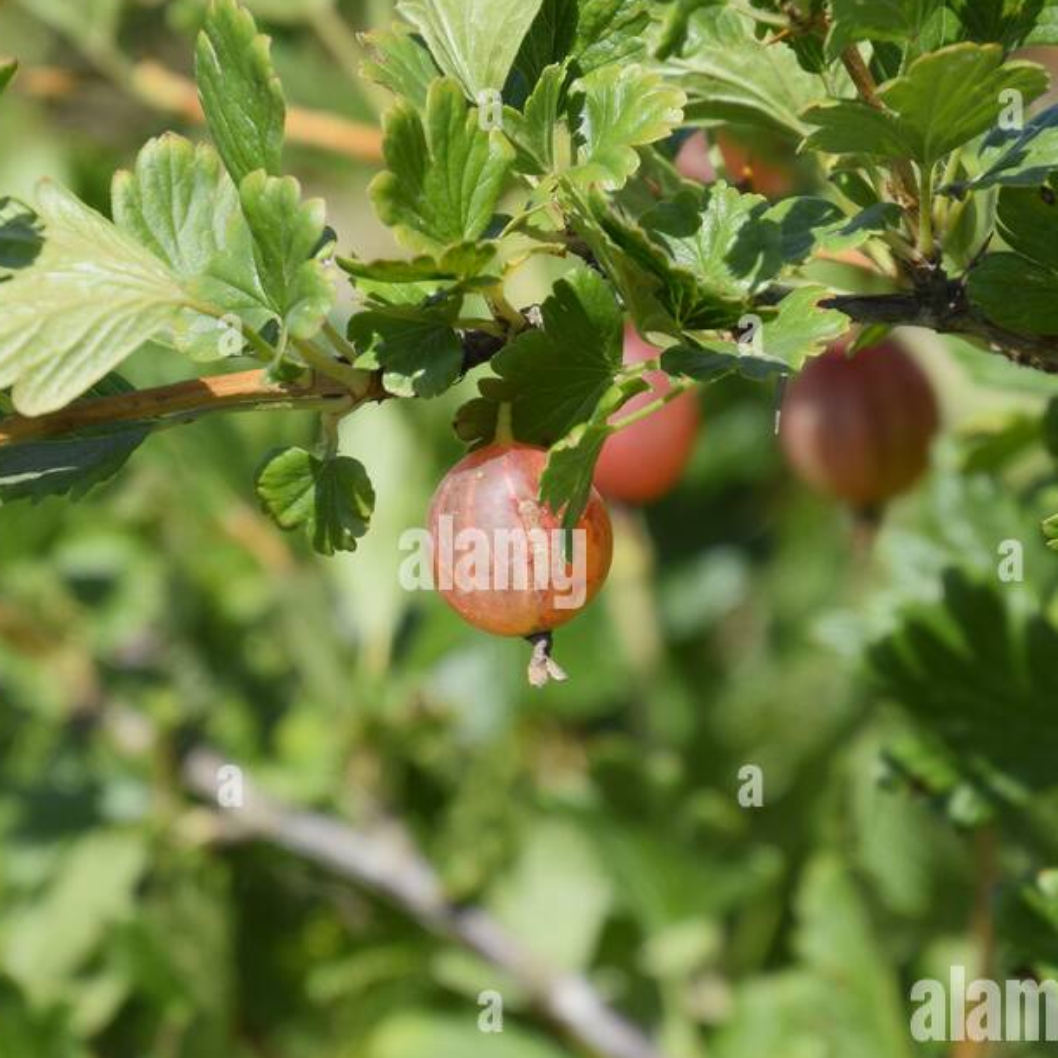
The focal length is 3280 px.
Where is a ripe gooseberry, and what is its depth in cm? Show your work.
Location: (514, 550)
Endpoints: (469, 453), (561, 677)
Size in the image = sqrt((561 - 469)^2 + (677 - 453)^2) = 242 px
Real size ≈ 2.0 cm
Depth = focal length * real size / size in the image = 3280 * 2.0 / 242 = 27.1 cm
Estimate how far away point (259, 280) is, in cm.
25.5
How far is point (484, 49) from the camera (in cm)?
25.2
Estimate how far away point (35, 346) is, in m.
0.244
